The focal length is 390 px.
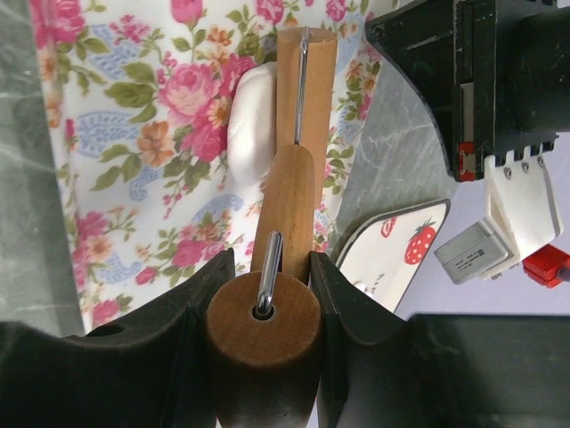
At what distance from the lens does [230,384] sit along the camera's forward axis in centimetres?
9.2

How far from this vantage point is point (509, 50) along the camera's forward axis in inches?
7.09

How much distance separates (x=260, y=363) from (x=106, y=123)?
139mm

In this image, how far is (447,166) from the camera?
0.718 ft

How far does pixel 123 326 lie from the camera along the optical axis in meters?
0.08

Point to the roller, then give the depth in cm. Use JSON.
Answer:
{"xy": [304, 89], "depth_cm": 20.1}

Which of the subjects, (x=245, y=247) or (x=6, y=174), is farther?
(x=245, y=247)

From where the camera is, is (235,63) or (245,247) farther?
(245,247)

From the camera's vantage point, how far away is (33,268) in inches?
7.54

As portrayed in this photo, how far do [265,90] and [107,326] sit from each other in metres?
0.17

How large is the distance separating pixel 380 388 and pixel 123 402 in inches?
1.47

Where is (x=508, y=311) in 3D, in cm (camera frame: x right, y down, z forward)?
(33.7, 14.7, 57.7)

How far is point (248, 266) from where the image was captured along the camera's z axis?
1.029 ft

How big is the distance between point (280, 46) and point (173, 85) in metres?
0.06

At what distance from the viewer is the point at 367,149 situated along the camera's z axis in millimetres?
355

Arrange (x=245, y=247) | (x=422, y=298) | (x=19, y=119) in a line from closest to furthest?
(x=19, y=119) → (x=245, y=247) → (x=422, y=298)

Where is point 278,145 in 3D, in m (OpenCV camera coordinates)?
(-0.004, -0.040, 0.229)

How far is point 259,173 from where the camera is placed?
26.0cm
